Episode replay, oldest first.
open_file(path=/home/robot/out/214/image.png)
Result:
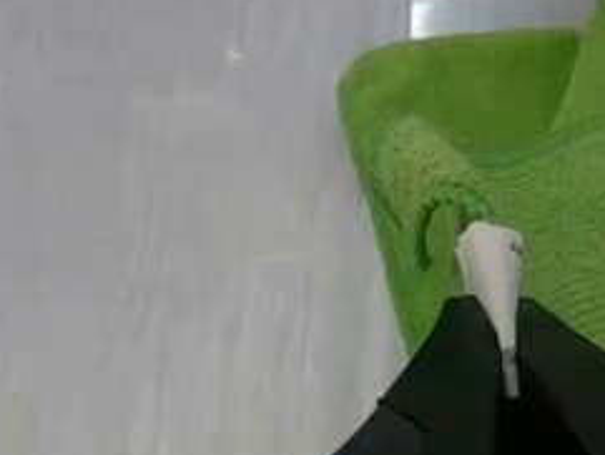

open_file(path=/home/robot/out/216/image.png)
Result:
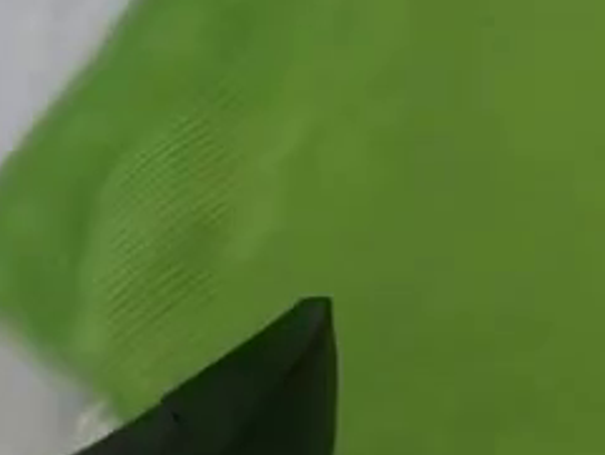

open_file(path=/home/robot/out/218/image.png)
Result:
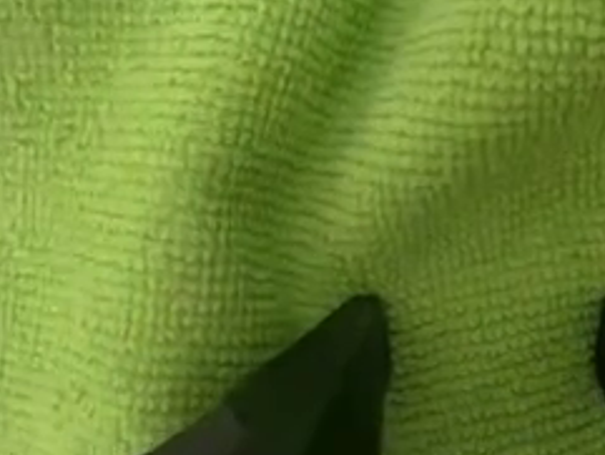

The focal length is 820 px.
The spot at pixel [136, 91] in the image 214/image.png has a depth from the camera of 43.5 cm.
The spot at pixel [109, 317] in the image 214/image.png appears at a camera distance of 40.3 cm.
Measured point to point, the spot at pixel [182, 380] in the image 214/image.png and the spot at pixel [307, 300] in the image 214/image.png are 6.7 cm apart.
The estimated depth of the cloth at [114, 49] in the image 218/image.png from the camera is 12.0 cm.
